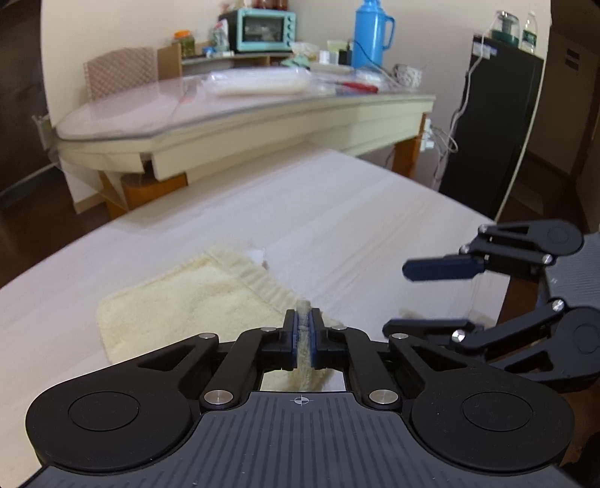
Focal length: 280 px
* **the toaster oven located at column 267, row 26 depth value:** 1365 mm
* **pixel column 345, row 178 depth value:** 386 mm
* **pixel column 361, row 28 depth value:** 814 mm
* **pixel column 180, row 226 depth value:** 291 mm
* **pixel column 245, row 313 depth value:** 198 mm
* **pixel column 305, row 258 depth value:** 258 mm
* **pixel column 361, row 28–pixel column 305, row 258 distance:** 1038 mm
